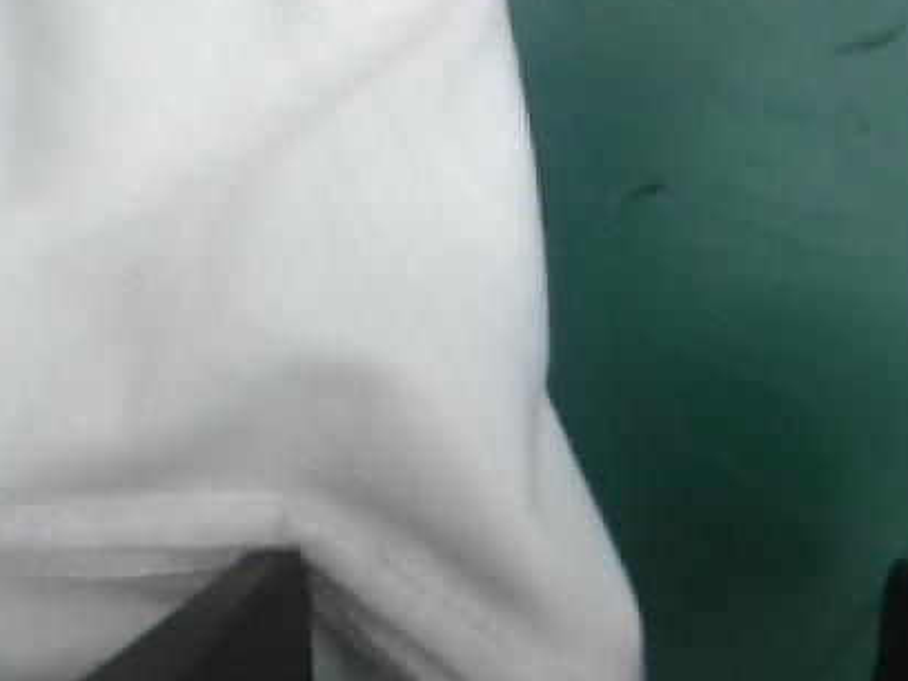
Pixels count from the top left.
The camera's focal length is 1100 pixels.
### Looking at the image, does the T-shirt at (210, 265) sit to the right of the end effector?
Nope

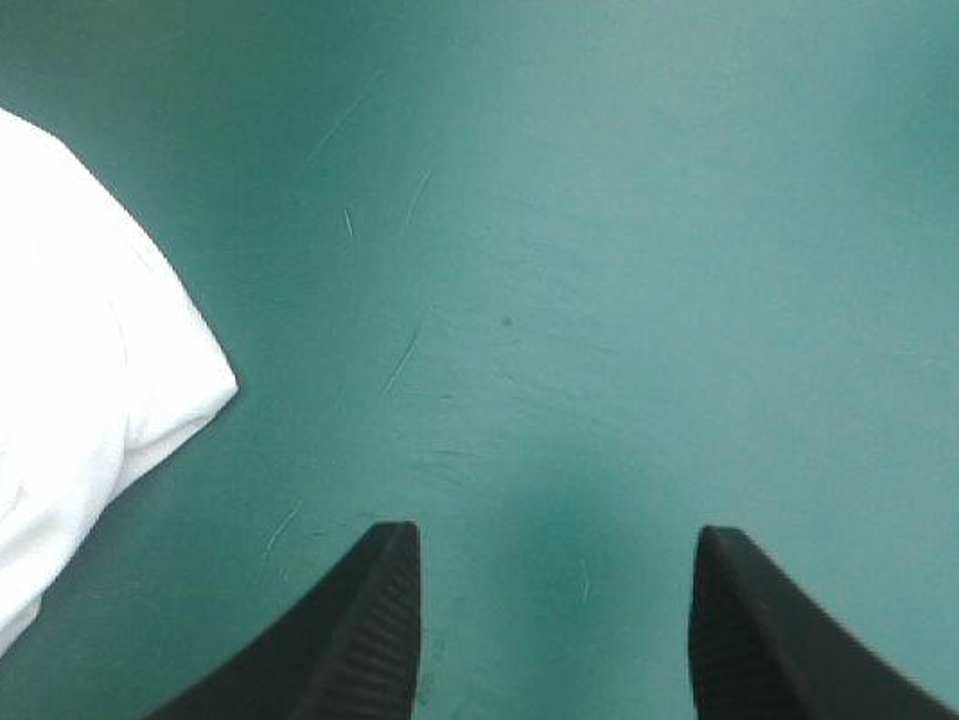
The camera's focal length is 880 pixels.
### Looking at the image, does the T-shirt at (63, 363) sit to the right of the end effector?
Nope

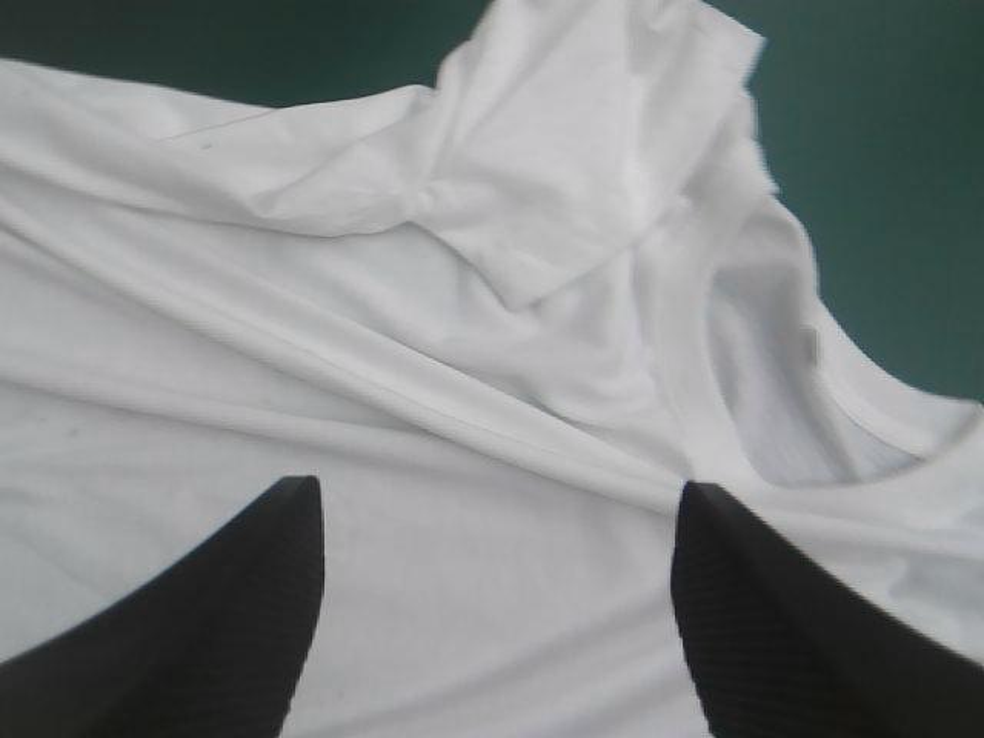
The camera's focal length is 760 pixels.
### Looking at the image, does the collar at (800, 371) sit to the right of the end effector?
Yep

